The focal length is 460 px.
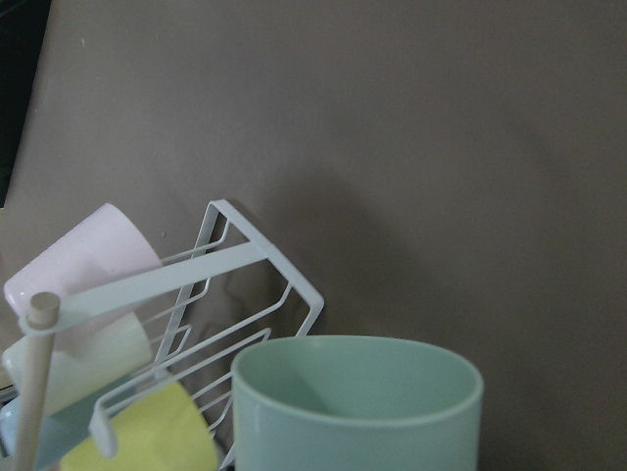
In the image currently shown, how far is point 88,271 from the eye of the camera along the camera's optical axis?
11.29 inches

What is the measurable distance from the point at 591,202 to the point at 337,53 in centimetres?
17.2

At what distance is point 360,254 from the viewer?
0.313m

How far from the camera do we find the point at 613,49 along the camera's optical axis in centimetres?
20.3

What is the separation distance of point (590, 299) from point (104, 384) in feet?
1.074

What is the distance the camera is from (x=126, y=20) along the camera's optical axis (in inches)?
16.82

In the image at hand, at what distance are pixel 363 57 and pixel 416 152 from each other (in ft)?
0.224

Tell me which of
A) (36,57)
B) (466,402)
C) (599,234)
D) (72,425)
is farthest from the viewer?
(36,57)

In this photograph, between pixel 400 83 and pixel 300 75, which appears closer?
pixel 400 83

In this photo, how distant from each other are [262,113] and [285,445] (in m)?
0.267

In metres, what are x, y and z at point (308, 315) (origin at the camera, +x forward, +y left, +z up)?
(0.334, 0.004, -0.057)

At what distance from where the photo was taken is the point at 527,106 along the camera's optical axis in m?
0.229

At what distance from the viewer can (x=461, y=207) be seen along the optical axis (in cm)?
26.1

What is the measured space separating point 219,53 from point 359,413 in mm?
294

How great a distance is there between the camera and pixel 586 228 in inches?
8.83

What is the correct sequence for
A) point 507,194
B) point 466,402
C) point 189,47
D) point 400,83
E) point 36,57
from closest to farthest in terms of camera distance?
point 466,402 → point 507,194 → point 400,83 → point 189,47 → point 36,57

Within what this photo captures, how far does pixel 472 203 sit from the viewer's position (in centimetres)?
25.7

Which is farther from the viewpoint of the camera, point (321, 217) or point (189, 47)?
point (189, 47)

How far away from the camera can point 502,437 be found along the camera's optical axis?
0.272 metres

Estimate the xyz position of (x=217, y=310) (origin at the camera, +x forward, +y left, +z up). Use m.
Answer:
(0.427, 0.090, -0.068)

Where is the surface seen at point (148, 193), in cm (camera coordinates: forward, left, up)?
(46.3, 16.8, 4.5)

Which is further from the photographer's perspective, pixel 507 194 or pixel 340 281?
pixel 340 281

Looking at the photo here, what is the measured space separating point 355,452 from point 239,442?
0.041m
